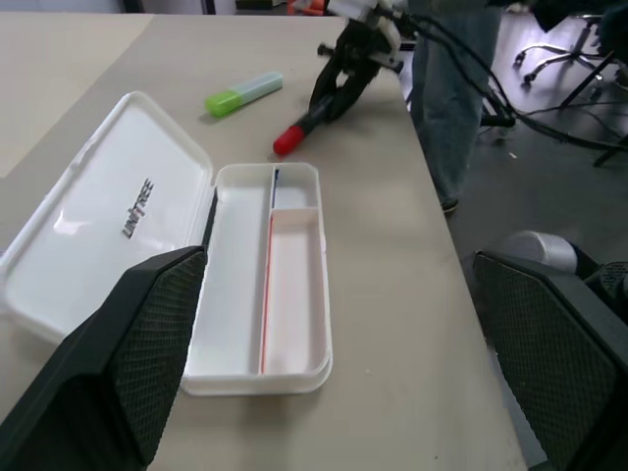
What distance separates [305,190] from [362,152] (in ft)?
0.277

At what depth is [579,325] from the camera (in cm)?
6.5

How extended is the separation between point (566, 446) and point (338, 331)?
0.170 meters

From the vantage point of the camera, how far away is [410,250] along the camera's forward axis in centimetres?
27.7

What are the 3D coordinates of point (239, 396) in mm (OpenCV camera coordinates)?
(-38, 85, 204)

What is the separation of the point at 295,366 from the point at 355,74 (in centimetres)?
28.4

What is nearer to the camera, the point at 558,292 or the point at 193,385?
the point at 558,292

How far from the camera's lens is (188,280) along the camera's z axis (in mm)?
89

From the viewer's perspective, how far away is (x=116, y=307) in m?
0.066

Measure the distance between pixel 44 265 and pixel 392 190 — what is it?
0.808 ft

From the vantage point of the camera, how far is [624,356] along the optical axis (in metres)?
0.057

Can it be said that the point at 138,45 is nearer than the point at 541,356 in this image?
No

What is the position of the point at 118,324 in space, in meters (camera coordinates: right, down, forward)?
(-0.031, 0.014, 0.062)

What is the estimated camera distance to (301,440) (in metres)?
0.193

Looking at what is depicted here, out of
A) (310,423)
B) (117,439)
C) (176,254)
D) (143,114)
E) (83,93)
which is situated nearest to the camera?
(117,439)

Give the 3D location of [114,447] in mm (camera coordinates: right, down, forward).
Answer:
(-32, 35, 63)

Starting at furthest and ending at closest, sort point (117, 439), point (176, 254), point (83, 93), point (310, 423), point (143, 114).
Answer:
point (83, 93) > point (143, 114) > point (310, 423) > point (176, 254) > point (117, 439)

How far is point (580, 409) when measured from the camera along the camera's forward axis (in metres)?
0.063

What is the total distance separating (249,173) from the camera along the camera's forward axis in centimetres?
31.4

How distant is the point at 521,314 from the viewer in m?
0.081

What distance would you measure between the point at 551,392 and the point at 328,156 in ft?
1.016

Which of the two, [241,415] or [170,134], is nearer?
[241,415]
